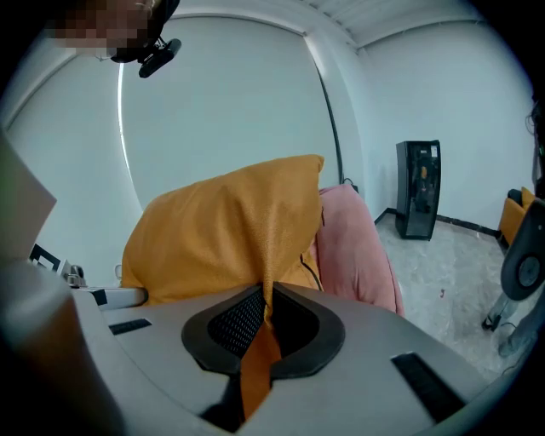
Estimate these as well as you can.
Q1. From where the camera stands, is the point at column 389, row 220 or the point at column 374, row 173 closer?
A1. the point at column 374, row 173

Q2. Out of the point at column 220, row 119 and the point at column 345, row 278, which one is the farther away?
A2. the point at column 220, row 119

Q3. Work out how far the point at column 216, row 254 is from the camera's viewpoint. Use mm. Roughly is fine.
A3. ~103 mm

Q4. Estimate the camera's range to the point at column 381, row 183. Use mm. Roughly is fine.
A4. ~1335 mm

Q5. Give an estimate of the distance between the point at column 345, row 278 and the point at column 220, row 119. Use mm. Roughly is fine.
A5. ~935 mm

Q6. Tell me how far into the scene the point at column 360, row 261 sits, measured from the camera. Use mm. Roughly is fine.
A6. ~240 mm

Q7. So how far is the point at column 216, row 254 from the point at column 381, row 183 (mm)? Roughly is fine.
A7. ~1993 mm

